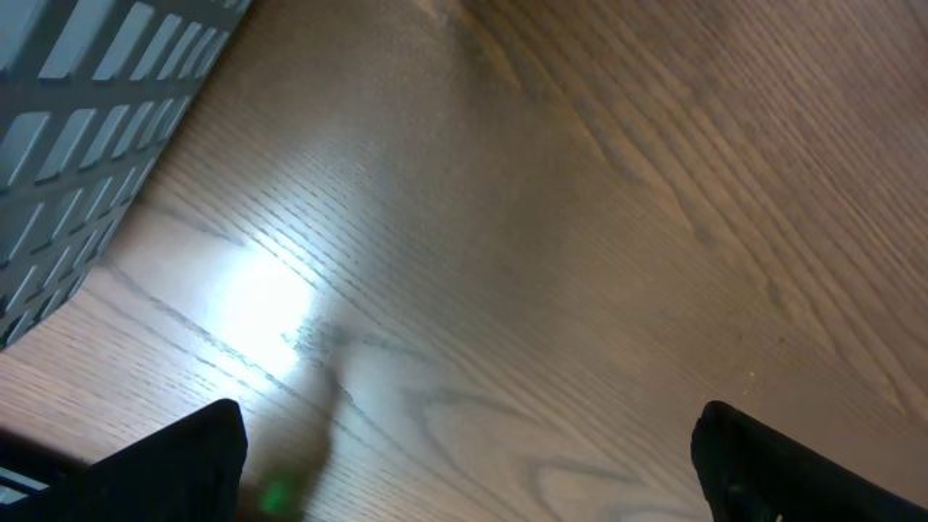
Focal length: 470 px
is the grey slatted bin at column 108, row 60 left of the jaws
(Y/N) Y
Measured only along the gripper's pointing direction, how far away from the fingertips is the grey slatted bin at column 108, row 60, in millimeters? About 92 mm.
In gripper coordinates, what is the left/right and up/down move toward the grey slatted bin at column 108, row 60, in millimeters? Left 115 mm, up 65 mm.
